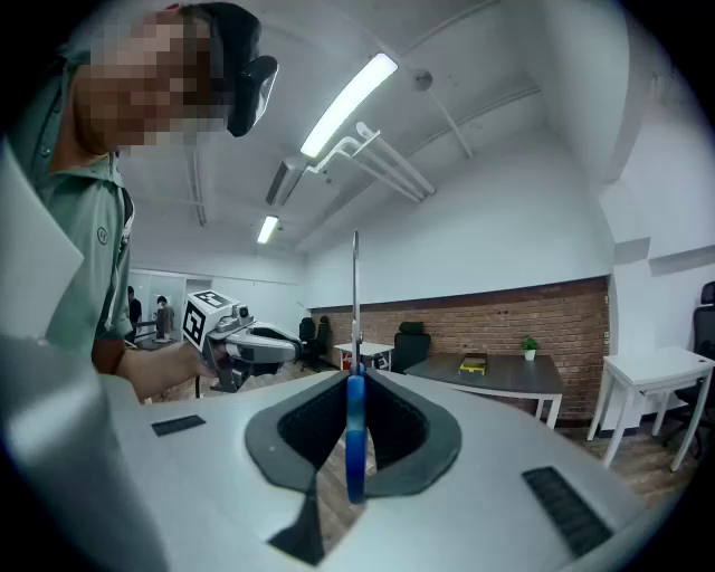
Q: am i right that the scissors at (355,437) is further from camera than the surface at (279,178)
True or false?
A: false
